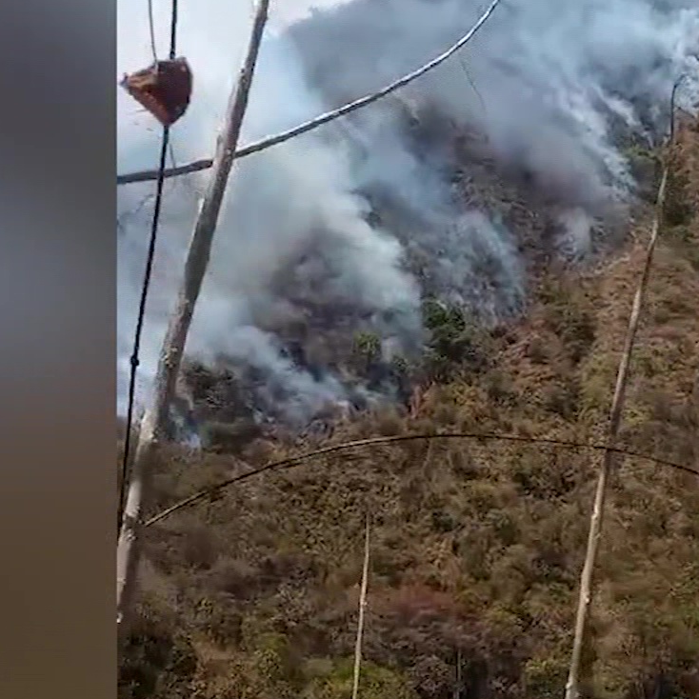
Tell me how far into the scene the bare branch near (322, 117) sits, measured from the camera. In meters, please. Format: JSON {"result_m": 2.10}
0.03 m: is the bare branch near (322, 117) wider than that? Format: JSON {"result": false}
